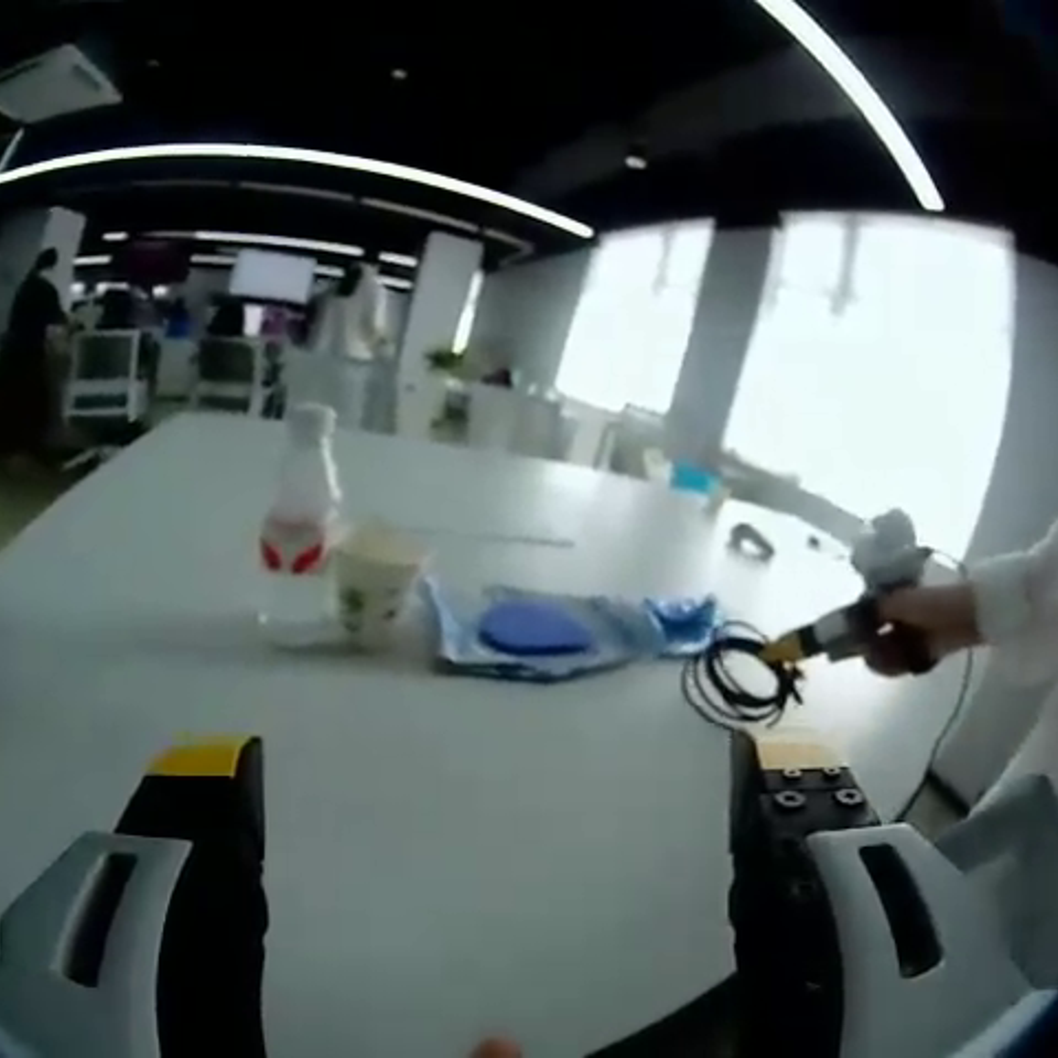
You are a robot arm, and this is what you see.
Prompt: If a crop mistakenly cut the bottle near <305, 512> out of the photo, which half was removed, left or right?
1: right 2: left
Response: 2

Prompt: For someone looking through this camera's viewfinder, is the bottle near <305, 512> on their right or left?
1: left 2: right
Response: 1

